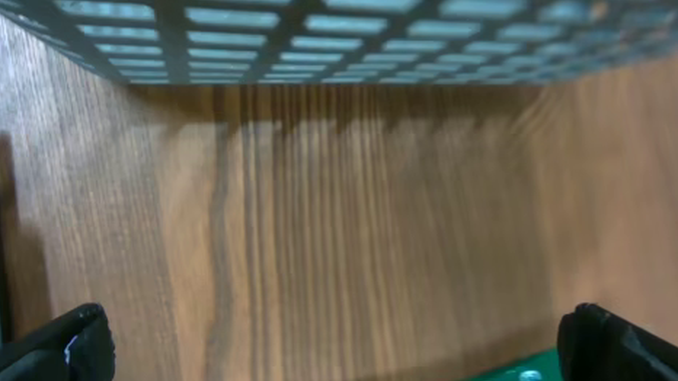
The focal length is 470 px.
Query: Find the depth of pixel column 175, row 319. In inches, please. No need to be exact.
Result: approximately 11 inches
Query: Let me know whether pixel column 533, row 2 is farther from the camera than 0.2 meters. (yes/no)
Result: no
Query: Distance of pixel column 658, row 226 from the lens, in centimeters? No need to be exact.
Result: approximately 41 centimeters
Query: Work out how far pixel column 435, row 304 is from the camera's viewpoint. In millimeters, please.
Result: approximately 339 millimeters
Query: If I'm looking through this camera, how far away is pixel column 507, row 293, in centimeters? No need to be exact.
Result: approximately 36 centimeters
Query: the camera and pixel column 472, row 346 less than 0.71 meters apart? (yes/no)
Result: yes
